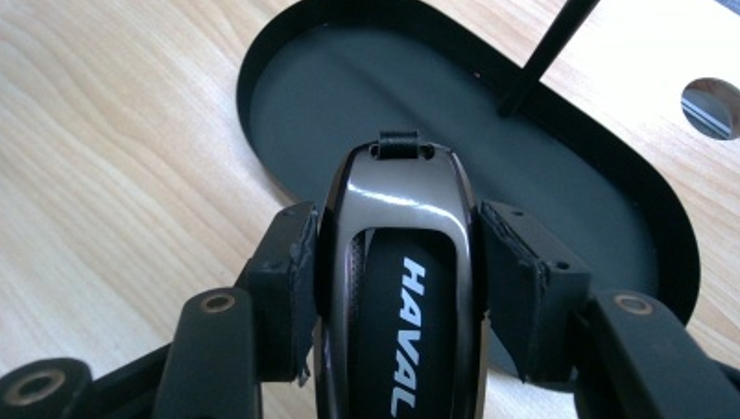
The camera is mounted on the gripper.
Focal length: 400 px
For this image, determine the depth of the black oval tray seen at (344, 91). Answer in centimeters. 27.6 cm from the camera.
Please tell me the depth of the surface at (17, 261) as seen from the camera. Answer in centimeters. Close to 23.7 cm.
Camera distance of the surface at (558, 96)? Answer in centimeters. Roughly 24.8 cm.
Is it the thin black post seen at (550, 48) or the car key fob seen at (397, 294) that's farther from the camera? My answer is the thin black post.
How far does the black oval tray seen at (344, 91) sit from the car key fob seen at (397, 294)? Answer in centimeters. Looks like 21.6 cm.
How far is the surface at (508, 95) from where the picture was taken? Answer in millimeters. Around 257 mm.
